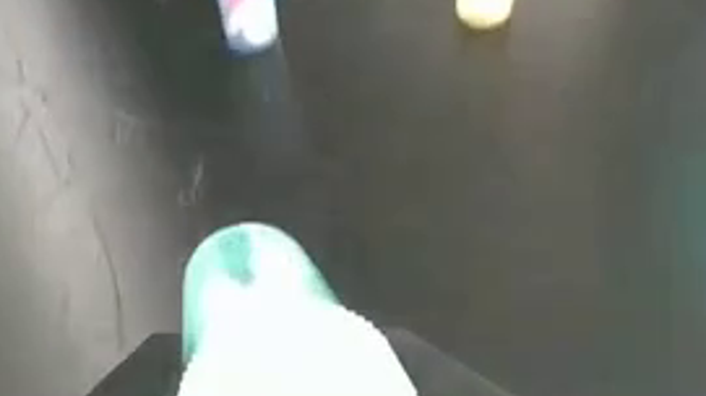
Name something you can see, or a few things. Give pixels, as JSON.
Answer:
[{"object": "clear bottle", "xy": [259, 300]}]

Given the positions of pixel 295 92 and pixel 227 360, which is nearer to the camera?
pixel 227 360

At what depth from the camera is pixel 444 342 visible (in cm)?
27.7

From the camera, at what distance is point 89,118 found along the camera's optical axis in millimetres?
331

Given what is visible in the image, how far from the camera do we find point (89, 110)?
333mm

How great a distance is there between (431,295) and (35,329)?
0.444 ft

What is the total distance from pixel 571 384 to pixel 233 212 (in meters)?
0.126

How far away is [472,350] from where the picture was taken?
0.275m

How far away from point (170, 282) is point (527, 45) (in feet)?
0.541

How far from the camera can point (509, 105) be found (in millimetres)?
328

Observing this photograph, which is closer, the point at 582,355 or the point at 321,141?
the point at 582,355

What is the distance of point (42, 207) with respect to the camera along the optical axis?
0.309 metres

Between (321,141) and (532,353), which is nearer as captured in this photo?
(532,353)

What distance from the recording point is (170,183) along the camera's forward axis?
0.312 meters

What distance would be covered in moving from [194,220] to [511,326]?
0.115 metres

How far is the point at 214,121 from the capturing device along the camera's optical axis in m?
0.328

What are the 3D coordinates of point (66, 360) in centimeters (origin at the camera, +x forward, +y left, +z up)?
(27.5, 9.7, -5.5)

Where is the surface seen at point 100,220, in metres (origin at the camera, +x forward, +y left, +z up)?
(0.305, 0.094, -0.008)
